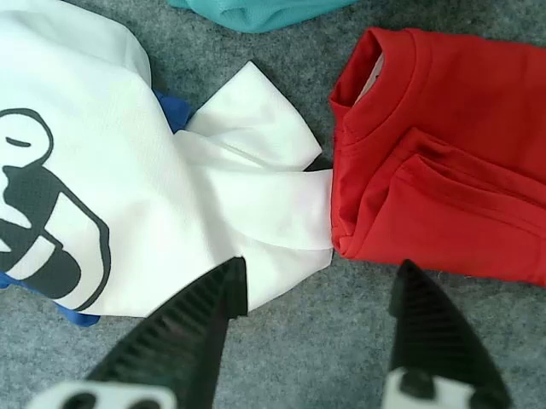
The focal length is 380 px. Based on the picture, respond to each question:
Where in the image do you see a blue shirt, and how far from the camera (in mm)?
(175, 111), 199 mm

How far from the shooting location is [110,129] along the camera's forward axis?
170 millimetres

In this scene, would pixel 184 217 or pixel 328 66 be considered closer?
pixel 184 217

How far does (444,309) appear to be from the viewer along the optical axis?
0.335 ft

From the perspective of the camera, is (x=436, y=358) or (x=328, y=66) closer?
(x=436, y=358)

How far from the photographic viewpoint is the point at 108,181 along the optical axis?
16.9 cm

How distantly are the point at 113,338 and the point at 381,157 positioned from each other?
20.6 centimetres

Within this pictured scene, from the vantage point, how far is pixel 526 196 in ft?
0.720

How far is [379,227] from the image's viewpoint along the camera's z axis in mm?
208

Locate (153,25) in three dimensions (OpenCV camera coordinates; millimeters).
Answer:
(-66, -101, 216)

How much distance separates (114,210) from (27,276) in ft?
0.157

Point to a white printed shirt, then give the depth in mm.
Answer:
(127, 170), 171 mm

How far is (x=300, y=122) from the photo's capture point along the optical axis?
21.3 centimetres

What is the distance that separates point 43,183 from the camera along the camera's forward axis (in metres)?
0.163

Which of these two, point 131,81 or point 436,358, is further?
point 131,81

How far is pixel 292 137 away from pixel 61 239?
0.407 ft

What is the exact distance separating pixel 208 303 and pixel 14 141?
0.119m

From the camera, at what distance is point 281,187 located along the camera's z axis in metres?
0.208

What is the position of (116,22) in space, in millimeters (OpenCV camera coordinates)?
(-82, -97, 204)
